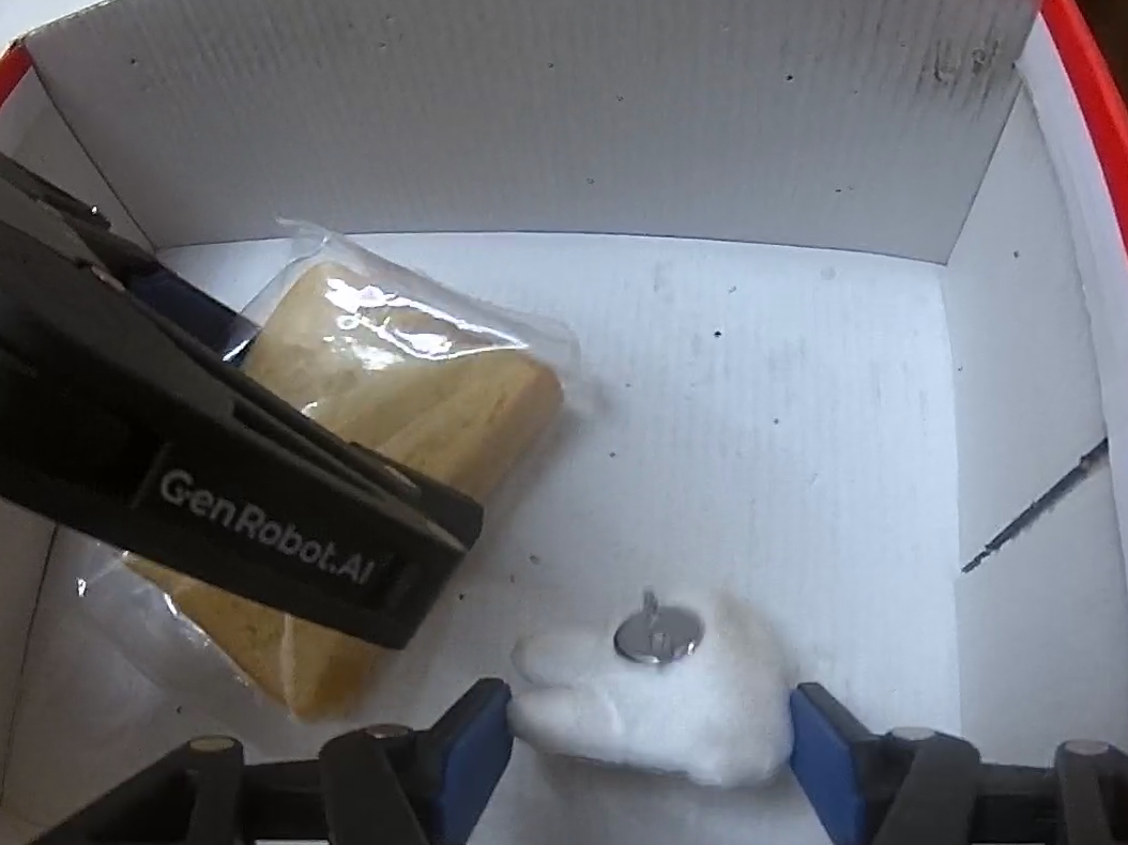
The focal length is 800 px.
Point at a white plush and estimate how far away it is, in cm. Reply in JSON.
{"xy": [660, 692], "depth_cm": 13.6}
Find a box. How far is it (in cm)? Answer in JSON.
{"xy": [1115, 232], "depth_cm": 11.6}
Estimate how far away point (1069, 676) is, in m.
0.127
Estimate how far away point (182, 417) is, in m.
0.082
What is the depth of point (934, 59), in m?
0.162
